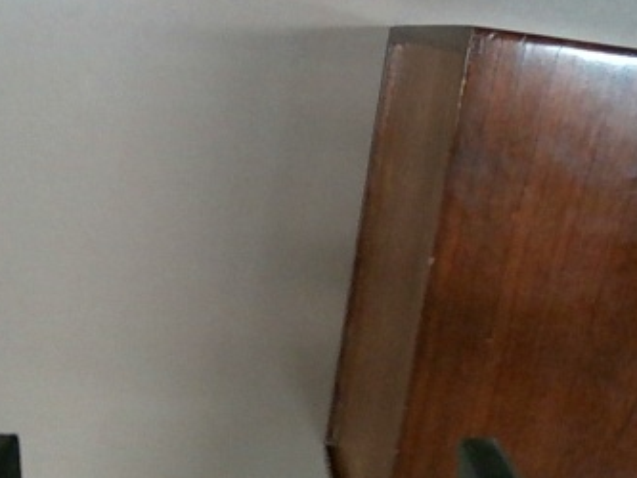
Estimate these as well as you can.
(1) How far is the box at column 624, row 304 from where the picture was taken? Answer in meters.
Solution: 0.383 m.
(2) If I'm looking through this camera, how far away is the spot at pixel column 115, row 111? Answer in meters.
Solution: 0.541 m.
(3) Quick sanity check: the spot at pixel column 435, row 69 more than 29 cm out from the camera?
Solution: Yes.
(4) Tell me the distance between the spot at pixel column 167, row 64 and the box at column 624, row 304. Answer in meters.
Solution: 0.346 m.
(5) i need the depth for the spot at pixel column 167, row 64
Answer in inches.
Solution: 21.1 in.
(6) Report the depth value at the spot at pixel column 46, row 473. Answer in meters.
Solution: 0.614 m.
